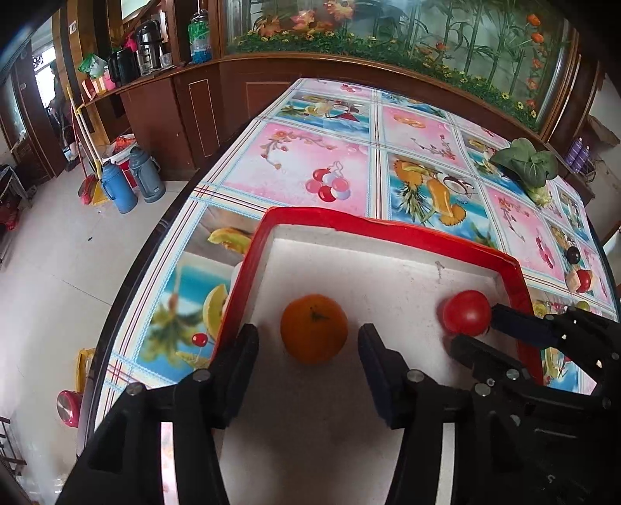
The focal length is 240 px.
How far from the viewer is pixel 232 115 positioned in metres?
1.060

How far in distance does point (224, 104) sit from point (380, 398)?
138.7 centimetres

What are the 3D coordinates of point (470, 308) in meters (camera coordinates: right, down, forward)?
(0.096, 0.024, 0.115)

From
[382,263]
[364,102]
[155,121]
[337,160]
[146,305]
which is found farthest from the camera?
[155,121]

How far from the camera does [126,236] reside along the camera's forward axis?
1066 mm

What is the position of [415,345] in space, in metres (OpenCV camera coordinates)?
(0.067, 0.048, 0.131)

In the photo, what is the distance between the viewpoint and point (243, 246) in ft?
0.522

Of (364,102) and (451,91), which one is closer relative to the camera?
(364,102)

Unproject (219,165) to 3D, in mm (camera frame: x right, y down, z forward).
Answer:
(-80, -93, 193)

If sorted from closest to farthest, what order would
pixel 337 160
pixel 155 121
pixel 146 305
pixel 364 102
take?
pixel 146 305 → pixel 337 160 → pixel 364 102 → pixel 155 121

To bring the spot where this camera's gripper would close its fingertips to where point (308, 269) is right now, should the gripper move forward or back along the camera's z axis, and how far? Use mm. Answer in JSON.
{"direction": "forward", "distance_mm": 24}

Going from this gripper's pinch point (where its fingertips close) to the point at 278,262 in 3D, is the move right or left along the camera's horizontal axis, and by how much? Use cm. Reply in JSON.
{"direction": "left", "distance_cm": 1.9}

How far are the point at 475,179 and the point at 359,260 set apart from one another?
0.231m

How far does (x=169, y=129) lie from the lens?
3.200ft

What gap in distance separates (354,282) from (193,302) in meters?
0.102

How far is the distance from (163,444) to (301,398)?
0.087 m

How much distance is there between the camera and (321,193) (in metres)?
0.197

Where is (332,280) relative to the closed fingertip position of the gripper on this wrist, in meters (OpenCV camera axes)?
(0.016, -0.027, 0.021)

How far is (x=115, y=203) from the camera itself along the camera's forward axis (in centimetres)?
109.3

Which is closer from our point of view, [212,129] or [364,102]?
[364,102]

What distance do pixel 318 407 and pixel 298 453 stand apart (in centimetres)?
2.9

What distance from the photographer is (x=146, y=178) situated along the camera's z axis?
1063mm

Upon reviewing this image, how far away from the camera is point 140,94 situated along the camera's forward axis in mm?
761

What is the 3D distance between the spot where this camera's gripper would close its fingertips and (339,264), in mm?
51

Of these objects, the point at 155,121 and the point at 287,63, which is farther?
the point at 155,121

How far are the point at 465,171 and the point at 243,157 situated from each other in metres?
0.274

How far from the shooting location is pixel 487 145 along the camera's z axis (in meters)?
0.295
